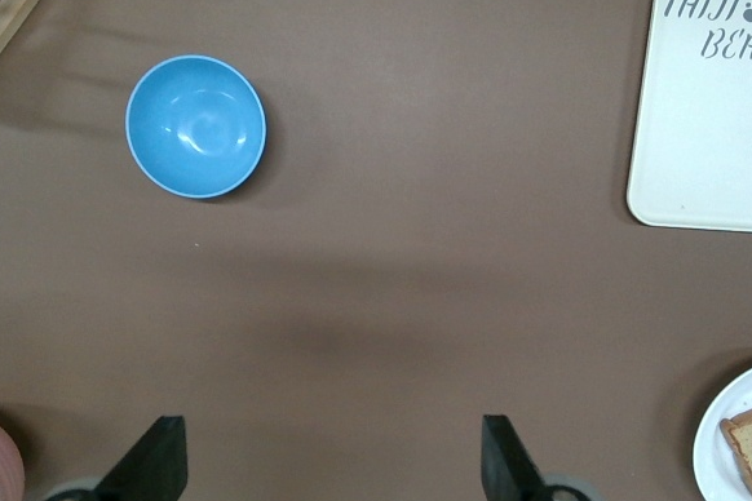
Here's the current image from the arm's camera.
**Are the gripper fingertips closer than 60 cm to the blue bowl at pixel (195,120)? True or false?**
true

